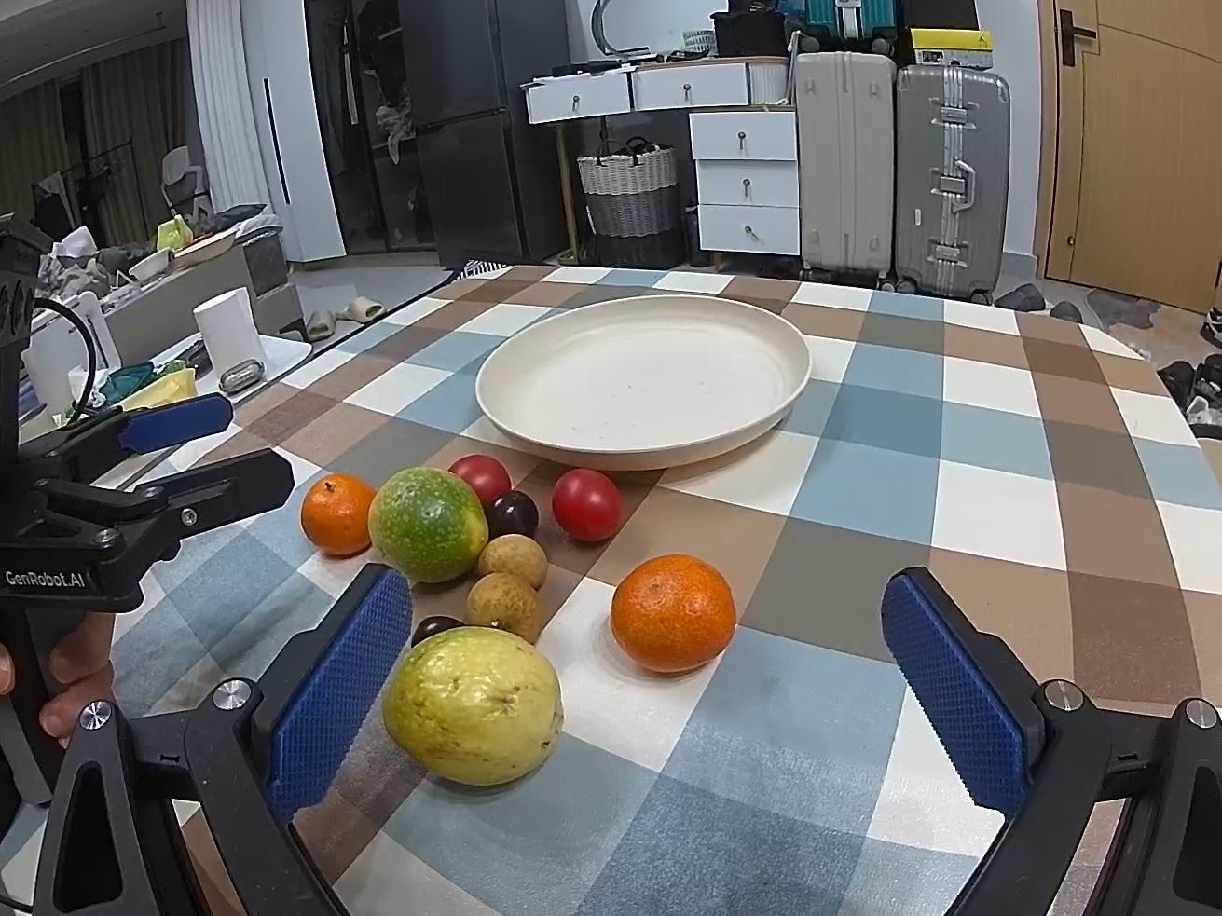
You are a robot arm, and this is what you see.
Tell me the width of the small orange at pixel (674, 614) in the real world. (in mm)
39
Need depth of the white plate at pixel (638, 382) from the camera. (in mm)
357
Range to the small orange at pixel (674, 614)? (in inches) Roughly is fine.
7
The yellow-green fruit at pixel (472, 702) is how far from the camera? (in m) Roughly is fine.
0.13
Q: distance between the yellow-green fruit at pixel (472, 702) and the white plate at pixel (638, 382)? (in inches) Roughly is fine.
10
